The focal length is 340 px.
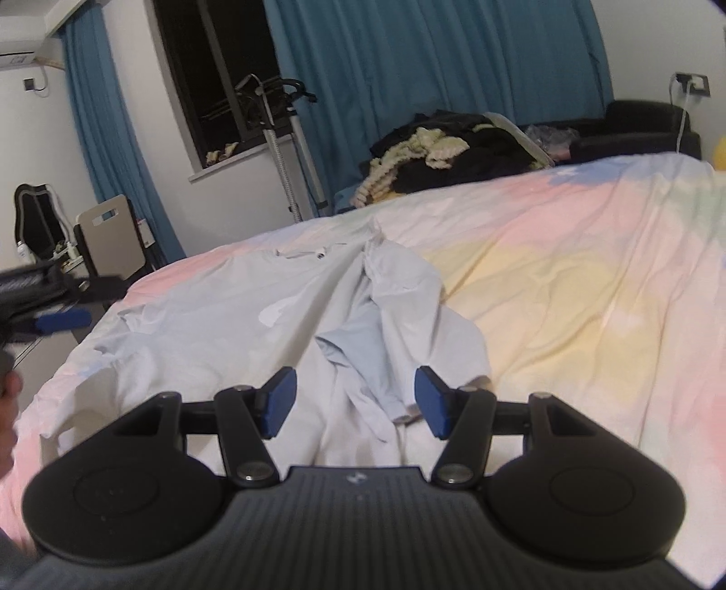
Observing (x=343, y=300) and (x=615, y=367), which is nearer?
(x=615, y=367)

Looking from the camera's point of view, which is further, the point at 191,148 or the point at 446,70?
the point at 191,148

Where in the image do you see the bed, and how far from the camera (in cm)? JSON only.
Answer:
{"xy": [590, 291], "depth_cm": 27.5}

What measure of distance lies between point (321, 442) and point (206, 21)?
211.1cm

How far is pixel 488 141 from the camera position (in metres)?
1.094

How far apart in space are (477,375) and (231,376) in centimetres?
22.4

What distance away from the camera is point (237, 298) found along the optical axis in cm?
48.5

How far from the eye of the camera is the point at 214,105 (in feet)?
5.249

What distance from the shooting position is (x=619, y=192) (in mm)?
408

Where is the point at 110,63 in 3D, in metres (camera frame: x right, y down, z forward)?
(-1.473, -1.385, 1.257)

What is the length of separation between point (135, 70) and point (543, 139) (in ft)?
7.320

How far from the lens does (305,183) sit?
4.740 ft

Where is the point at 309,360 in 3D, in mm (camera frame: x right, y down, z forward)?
(-40, 58, 290)

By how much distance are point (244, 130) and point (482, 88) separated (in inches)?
49.69

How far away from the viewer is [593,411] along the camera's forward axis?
0.591 feet

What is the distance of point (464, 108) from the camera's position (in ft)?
4.552

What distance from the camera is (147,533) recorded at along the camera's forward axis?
0.036m

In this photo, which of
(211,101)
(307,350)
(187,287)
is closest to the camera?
(307,350)
